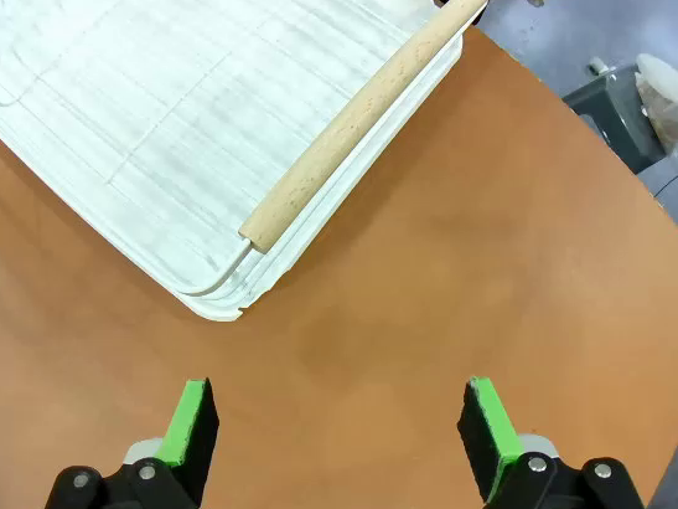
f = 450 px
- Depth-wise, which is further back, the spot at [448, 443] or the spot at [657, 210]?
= spot at [657, 210]
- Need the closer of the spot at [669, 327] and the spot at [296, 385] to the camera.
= spot at [296, 385]
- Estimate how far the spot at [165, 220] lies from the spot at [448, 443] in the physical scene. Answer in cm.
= 26.2
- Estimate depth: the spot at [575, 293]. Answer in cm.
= 34.5
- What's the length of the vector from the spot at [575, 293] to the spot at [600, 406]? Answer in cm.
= 10.5
